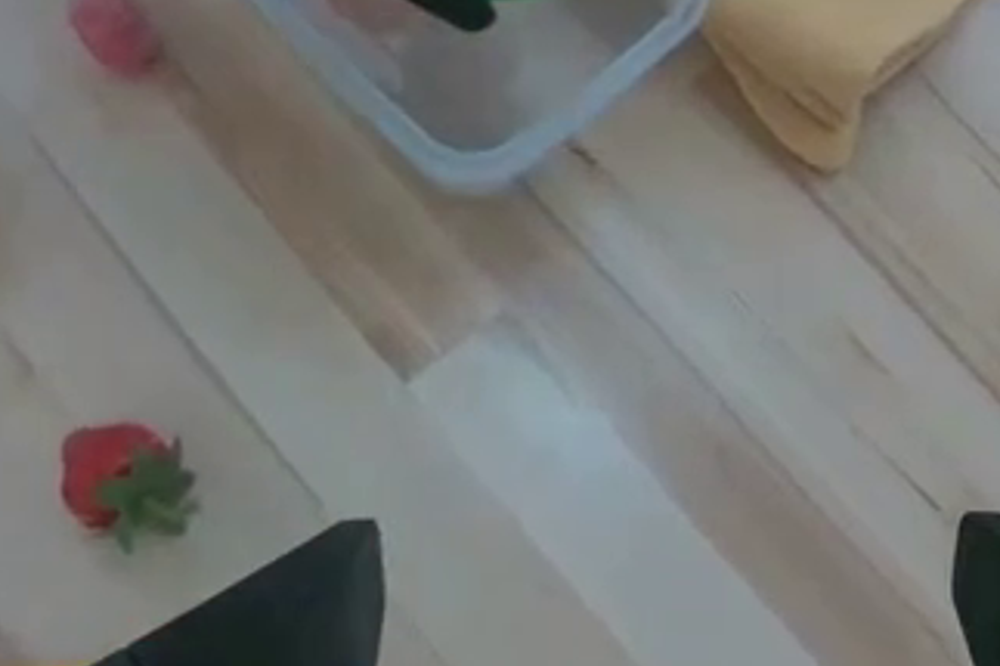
[request] Would a person facing the camera need to reach to their right to get the pink fruit at pixel [116, 32]? Format: JSON
[reply] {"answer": "yes"}
[request] If the image is revealed gradually from the bottom up, which of the pink fruit at pixel [116, 32] or the leafy red strawberry at pixel [128, 484] appears last? Format: JSON
[reply] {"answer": "the pink fruit"}
[request] Printing this photo line by line beginning at the top, would the leafy red strawberry at pixel [128, 484] start printing later than the pink fruit at pixel [116, 32]? Format: JSON
[reply] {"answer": "yes"}
